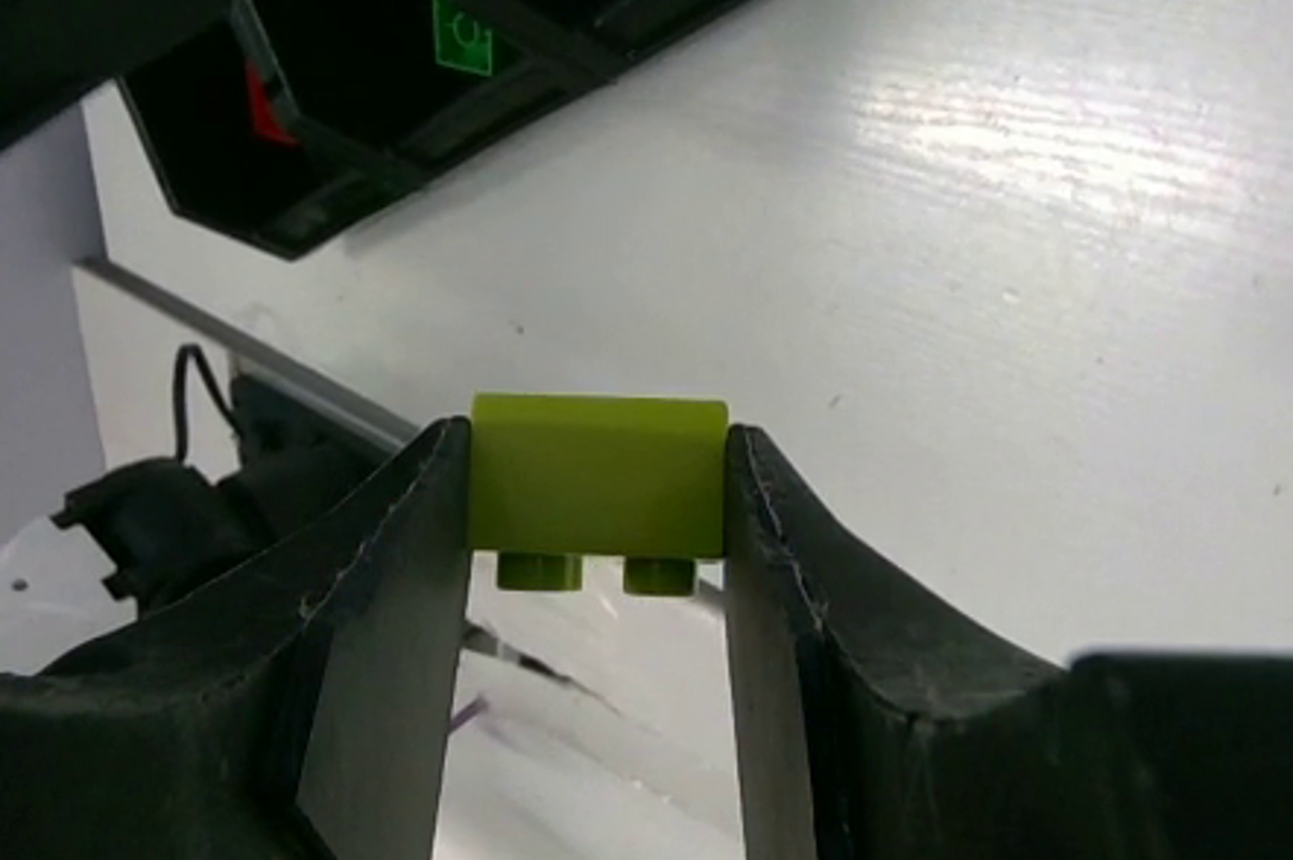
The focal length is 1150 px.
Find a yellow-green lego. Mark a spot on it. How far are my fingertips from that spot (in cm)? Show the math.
Where the fingertips would meet: pixel (598, 447), depth ≈ 14.9 cm
Yellow-green lego: pixel (607, 478), depth ≈ 13.9 cm
Ahead = object depth − fingertip depth = 13.9 − 14.9 = -1.0 cm
Right of the fingertips ≈ 0.1 cm
Down from the fingertips ≈ 0.2 cm
Straight-line distance = √(ahead² + right² + down²) = √((-1.0)² + 0.1² + 0.2²) = 1.0 cm
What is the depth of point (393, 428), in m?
0.61
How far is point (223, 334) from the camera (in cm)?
70.0
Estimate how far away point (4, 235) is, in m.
0.75
